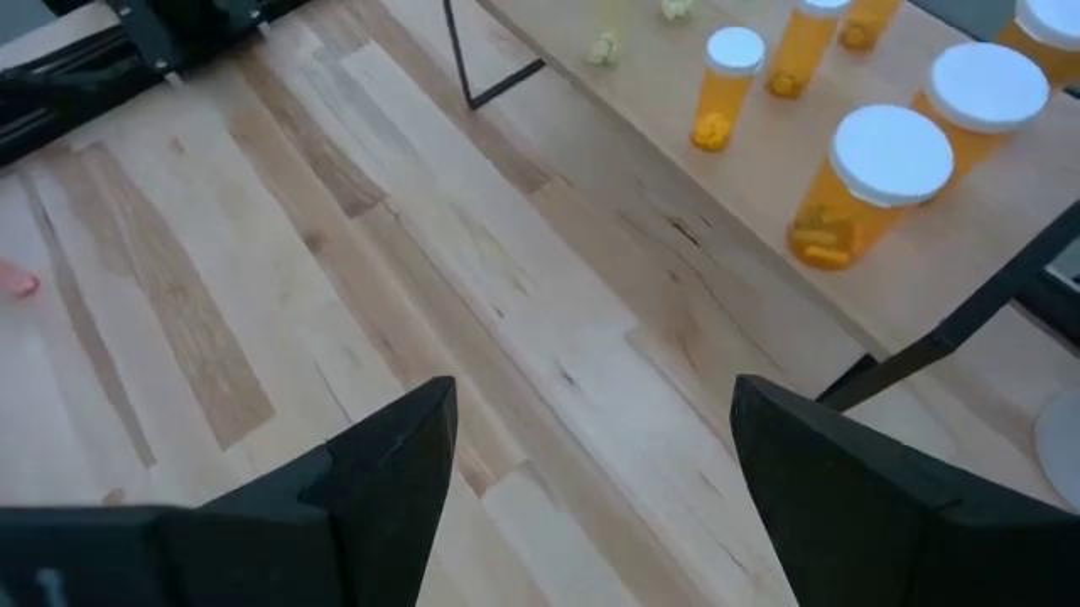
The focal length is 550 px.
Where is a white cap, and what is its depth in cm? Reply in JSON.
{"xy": [890, 157], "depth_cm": 21.3}
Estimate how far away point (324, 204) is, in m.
0.490
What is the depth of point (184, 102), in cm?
55.6
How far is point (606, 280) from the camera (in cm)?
44.0
